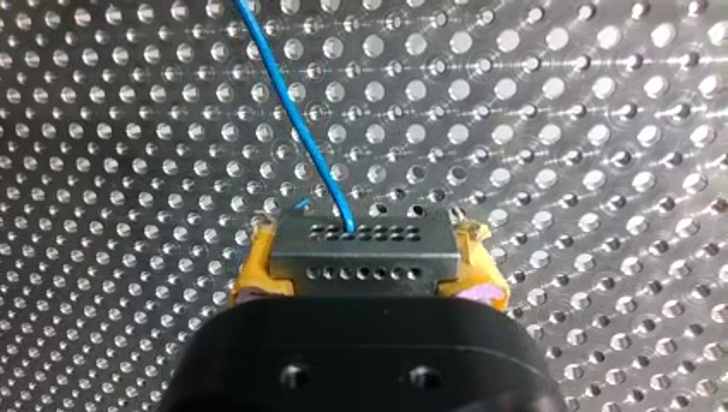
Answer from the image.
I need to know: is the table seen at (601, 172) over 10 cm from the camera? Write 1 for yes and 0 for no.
1
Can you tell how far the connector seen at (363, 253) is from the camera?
approximately 11.7 cm
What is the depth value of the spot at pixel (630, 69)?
approximately 21.3 cm
